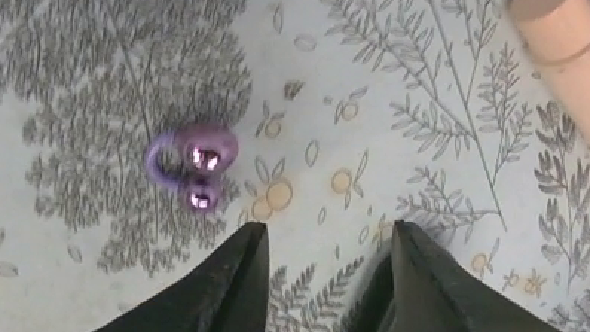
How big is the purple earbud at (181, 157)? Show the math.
True size ≈ 2.4 cm
Edges: (148, 145), (221, 173)
Size in pixels = √((221 − 148)² + (173 − 145)²) = 78 px
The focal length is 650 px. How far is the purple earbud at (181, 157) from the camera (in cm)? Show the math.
Depth = focal length × true size ÷ size in pixels = 650 × 2.4 ÷ 78 = 20.0 cm
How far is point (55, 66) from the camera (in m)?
0.173
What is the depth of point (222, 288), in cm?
9.9
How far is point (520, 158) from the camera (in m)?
0.270
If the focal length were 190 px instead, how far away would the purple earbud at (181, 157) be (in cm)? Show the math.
Depth = focal length × true size ÷ size in pixels = 190 × 2.4 ÷ 78 = 5.8 cm
